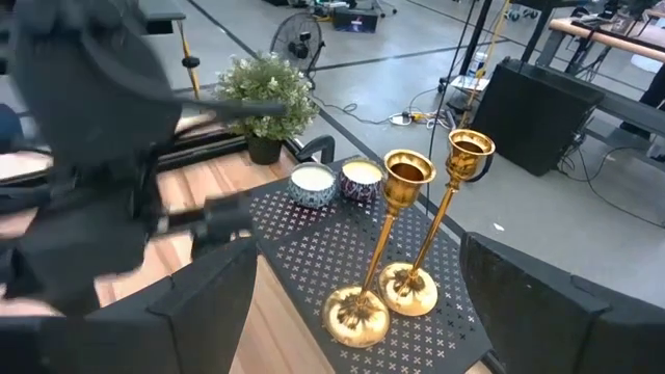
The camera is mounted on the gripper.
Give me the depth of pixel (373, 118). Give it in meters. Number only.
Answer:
2.615
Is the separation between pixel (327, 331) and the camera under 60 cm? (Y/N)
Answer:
Y.
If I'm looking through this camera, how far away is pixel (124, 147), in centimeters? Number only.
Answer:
16.9
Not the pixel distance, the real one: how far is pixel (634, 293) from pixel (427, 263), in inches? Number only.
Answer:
73.4
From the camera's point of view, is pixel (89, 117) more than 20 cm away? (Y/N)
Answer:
N.
